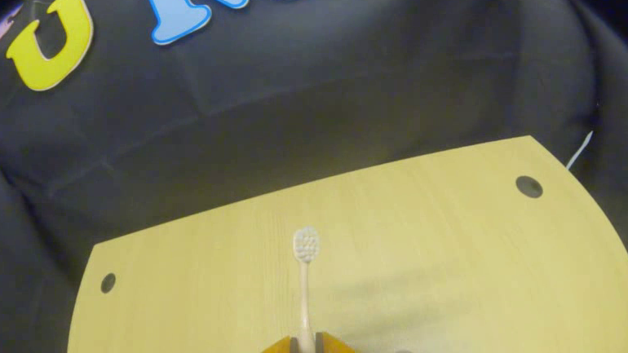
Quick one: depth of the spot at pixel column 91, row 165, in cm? The depth is 49.7 cm.
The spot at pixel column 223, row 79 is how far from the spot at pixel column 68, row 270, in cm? Around 105.3 cm.
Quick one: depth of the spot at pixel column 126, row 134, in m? It's 0.459 m away.
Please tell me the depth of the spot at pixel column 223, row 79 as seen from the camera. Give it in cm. Estimated at 40.6 cm.
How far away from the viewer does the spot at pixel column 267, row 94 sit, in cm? 42.5 cm.
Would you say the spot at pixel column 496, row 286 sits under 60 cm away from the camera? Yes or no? yes
